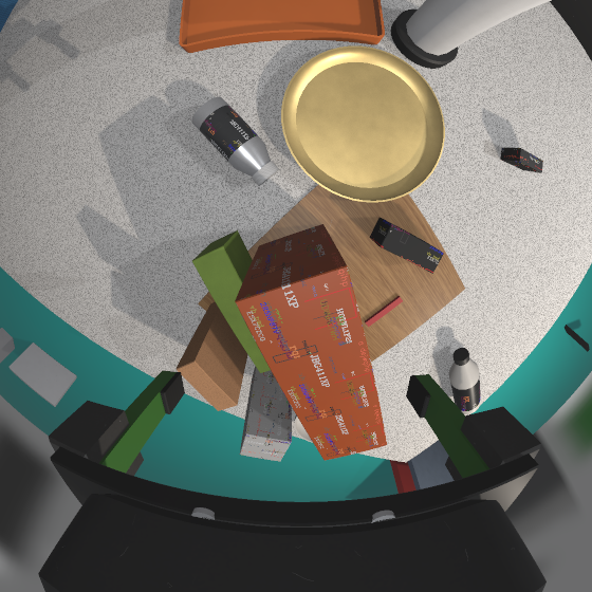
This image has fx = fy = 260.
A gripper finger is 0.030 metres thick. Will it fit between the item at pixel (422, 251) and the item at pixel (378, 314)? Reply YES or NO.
YES.

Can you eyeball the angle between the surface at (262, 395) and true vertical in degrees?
~0 degrees.

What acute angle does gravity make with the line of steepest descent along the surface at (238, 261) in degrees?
~0 degrees.

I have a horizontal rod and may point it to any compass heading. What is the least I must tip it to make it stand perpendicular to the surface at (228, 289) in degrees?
~90 degrees.

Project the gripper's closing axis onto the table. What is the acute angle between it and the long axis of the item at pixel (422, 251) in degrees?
~21 degrees.

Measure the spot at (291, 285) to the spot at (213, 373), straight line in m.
~0.135 metres.

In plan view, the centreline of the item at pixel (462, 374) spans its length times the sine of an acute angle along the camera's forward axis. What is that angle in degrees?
~59 degrees.

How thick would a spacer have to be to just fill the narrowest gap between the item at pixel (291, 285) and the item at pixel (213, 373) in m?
~0.060 metres.

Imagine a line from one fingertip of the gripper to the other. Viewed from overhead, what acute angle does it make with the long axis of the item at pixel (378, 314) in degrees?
~43 degrees.

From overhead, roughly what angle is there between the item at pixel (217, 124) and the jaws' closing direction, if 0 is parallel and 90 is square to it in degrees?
~50 degrees.

